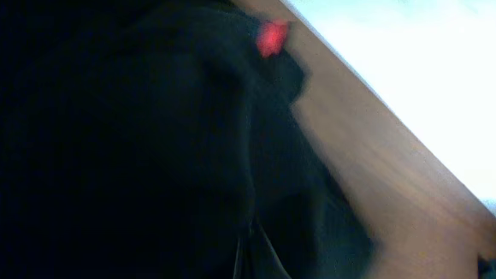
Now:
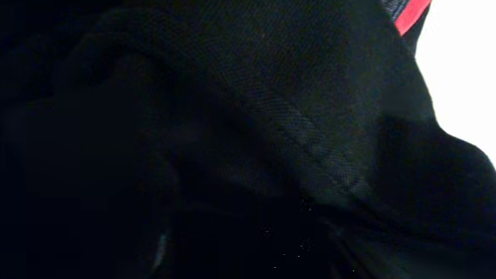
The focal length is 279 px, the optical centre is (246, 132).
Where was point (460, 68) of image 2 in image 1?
[391, 57]
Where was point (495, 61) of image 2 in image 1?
[418, 49]
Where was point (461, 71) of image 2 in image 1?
[393, 60]
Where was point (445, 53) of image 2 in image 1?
[375, 45]
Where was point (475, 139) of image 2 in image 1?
[423, 119]
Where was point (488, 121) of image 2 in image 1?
[429, 101]
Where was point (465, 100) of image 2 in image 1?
[404, 85]
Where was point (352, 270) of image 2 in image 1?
on the gripper
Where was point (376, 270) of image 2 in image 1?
on the gripper
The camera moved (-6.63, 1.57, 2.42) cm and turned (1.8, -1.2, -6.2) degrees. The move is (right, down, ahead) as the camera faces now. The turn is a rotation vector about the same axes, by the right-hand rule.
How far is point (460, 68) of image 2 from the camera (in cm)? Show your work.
Match in image 1: (391, 57)
Lens distortion: small
Without the rotation = (391, 57) rotated by (-1.8, 1.2, 6.2) degrees = (404, 82)
Parallax in x = 404 − 460 = -56 px
Pixels from centre = 404 − 246 = 158 px
Depth = (focal length × move right − pixels from centre × move ahead) / parallax = (279 × (-6.63) − 158 × 2.42) / (-56) = (-1849.77 − 382.36) / (-56) = -2232.13 / (-56) = 39.9 cm
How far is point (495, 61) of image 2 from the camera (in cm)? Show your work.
Match in image 1: (418, 49)
Lens distortion: small
Without the rotation = (418, 49) rotated by (-1.8, 1.2, 6.2) degrees = (432, 77)
Parallax in x = 432 − 495 = -63 px
Pixels from centre = 432 − 246 = 186 px
Depth = (focal length × move right − pixels from centre × move ahead) / parallax = (279 × (-6.63) − 186 × 2.42) / (-63) = (-1849.77 − 450.12) / (-63) = -2299.89 / (-63) = 36.5 cm
